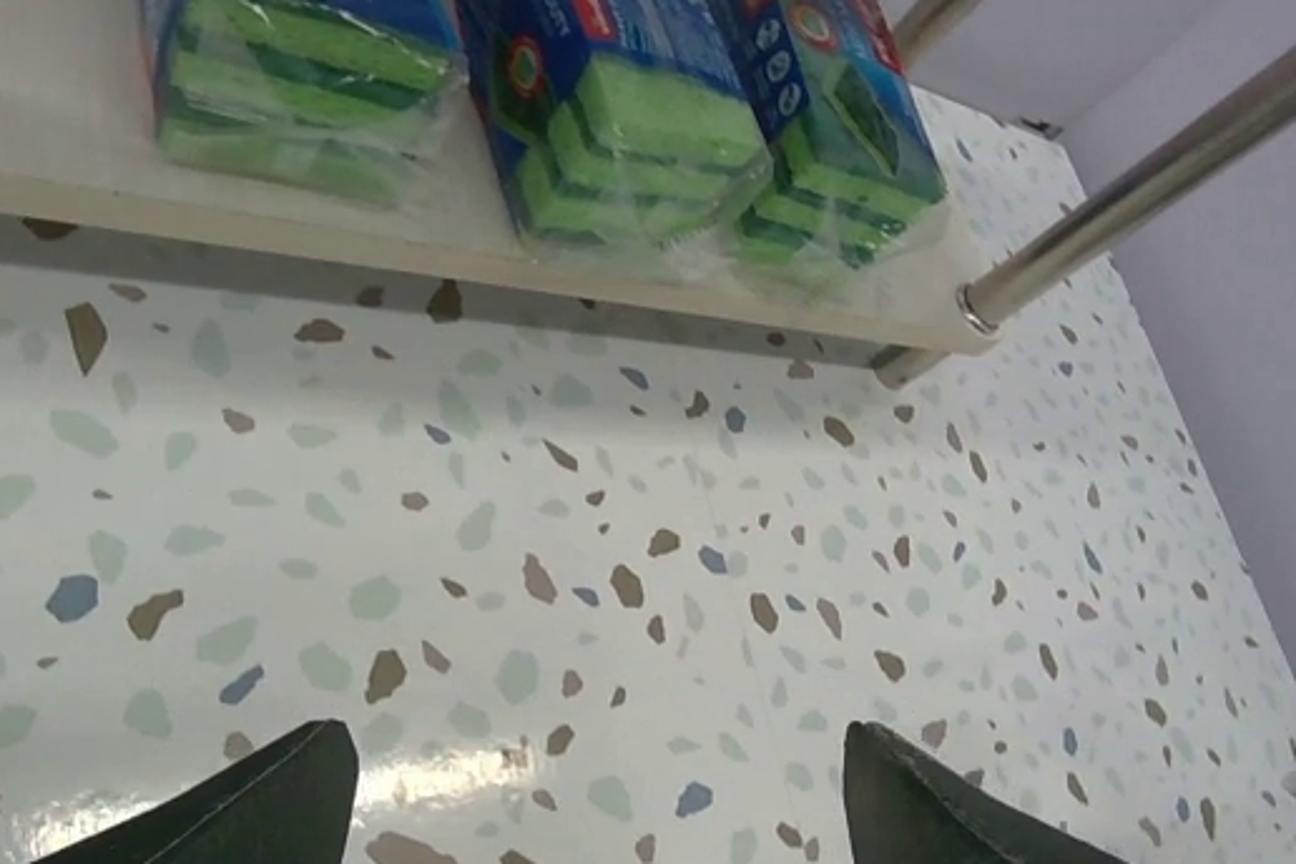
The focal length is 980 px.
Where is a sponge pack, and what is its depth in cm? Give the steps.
Position in the image: (317, 79)
Edge pixels: (154, 85), (460, 85)
Apparent span = 460 - 154 = 306 px
Actual span: about 8.3 cm
Distance = focal length * actual span / apparent span = 980 * 8.3 / 306 = 26.6 cm
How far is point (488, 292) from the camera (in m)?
0.415
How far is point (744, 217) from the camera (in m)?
0.394
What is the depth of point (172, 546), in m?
0.305
